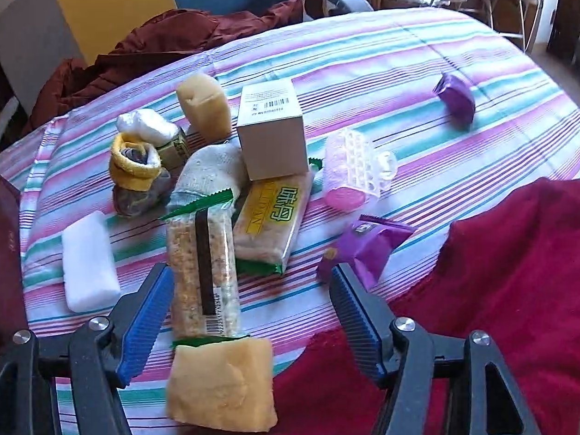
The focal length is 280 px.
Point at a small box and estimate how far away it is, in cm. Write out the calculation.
Position in the image: (271, 117)
Edges: (237, 135), (303, 124)
Span in pixels = sqrt((303 - 237)**2 + (135 - 124)**2) = 67 px
Actual span ~ 5.0 cm
Distance from the camera = focal length * actual span / span in pixels = 280 * 5.0 / 67 = 20.9 cm
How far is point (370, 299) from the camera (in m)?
0.086
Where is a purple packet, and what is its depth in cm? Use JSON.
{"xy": [366, 244], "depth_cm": 16.3}
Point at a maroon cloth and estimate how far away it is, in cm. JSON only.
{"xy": [173, 35], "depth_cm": 50.8}
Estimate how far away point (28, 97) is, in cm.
84.5
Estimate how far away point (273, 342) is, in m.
0.179
